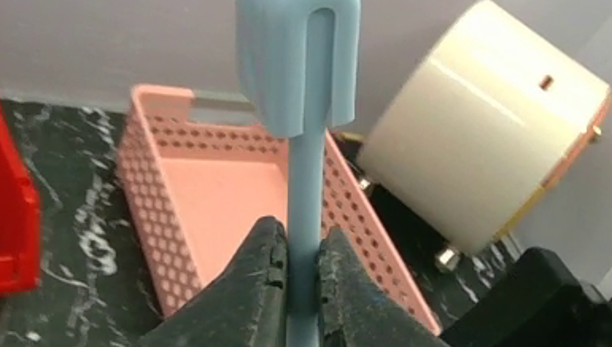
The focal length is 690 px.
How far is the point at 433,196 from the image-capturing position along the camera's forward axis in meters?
0.725

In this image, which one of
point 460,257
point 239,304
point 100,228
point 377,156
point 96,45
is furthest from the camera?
point 460,257

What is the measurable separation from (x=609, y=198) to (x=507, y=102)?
29.5 cm

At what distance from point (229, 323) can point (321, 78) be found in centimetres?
4.2

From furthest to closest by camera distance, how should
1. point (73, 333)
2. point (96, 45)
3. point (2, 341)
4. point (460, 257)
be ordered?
point (460, 257), point (96, 45), point (73, 333), point (2, 341)

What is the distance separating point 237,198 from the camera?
0.704 meters

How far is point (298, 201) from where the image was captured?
12.4 centimetres

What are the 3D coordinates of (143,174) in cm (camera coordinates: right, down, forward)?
(-13.9, 0.0, 59.3)

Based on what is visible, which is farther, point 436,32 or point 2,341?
point 436,32

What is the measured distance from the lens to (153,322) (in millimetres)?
557

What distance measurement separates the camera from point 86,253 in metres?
0.574

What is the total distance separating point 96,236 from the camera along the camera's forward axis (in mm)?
591

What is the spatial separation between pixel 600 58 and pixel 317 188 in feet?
2.870

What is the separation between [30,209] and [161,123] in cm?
19.4

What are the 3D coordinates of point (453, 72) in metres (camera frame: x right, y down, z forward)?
(0.146, -0.100, 0.674)

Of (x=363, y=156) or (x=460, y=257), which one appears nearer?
(x=363, y=156)

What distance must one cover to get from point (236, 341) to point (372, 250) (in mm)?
565

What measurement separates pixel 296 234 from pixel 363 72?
73.1 centimetres

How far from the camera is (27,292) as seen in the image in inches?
20.60

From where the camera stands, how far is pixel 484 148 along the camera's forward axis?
67.2 centimetres

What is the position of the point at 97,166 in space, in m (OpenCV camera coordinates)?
(-0.196, -0.007, 0.648)

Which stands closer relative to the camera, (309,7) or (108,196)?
(309,7)

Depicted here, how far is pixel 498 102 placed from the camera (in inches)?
26.16
